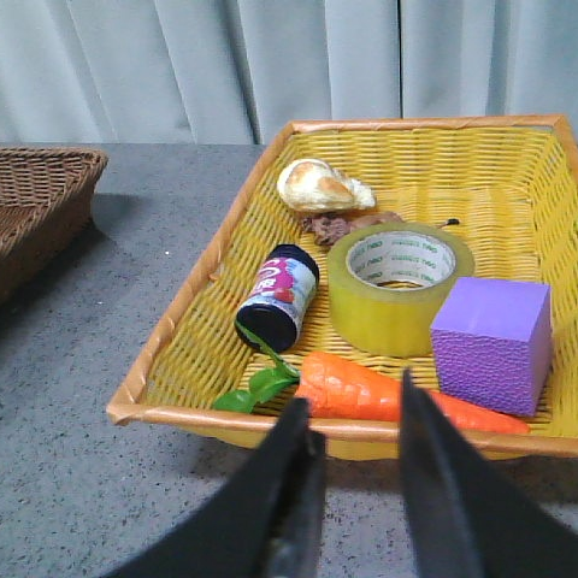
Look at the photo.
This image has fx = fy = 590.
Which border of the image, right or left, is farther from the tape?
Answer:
left
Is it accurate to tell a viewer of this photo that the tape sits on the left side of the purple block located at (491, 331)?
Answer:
yes
